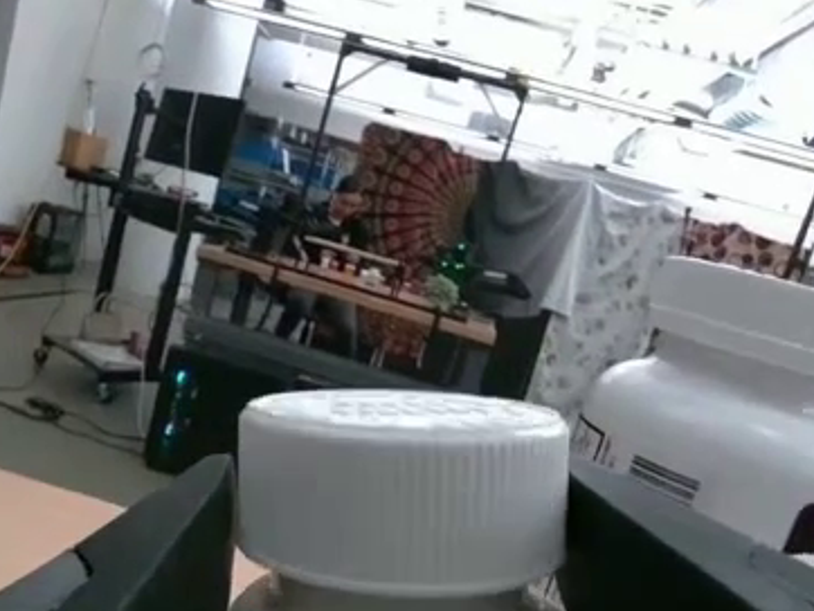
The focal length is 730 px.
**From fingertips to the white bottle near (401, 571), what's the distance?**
2.9 cm

